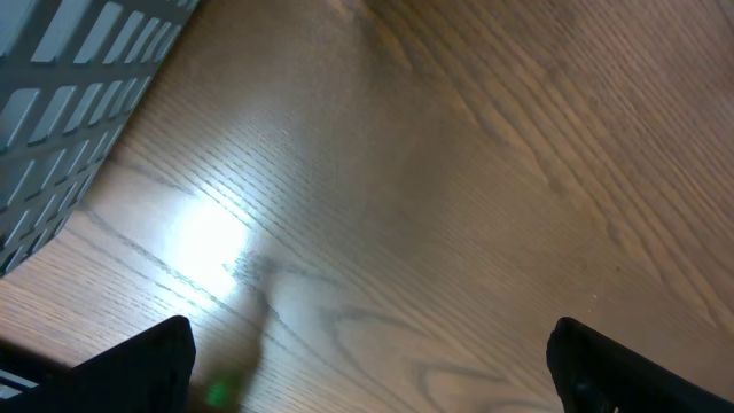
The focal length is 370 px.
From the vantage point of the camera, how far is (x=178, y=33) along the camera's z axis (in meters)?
0.257

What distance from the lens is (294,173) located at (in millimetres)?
304

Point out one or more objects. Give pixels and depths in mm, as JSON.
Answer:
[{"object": "grey slatted panel", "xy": [69, 103], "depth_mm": 166}]

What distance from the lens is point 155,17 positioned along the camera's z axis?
0.647 ft

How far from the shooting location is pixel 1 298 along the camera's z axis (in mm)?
304

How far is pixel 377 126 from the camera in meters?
0.301

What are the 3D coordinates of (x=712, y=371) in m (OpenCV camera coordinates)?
(0.408, 0.195, 0.439)

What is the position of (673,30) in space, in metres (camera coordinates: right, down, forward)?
(0.255, -0.148, 0.309)

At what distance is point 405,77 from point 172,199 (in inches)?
8.24

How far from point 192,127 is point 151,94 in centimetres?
3.5

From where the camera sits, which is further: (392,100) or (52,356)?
(52,356)

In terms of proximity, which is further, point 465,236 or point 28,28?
point 465,236

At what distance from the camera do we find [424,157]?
0.314 metres

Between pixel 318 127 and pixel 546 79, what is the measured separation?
193mm

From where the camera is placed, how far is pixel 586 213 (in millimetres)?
352

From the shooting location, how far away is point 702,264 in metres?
0.389

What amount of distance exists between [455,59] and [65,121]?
255 millimetres

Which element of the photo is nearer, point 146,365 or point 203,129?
point 146,365
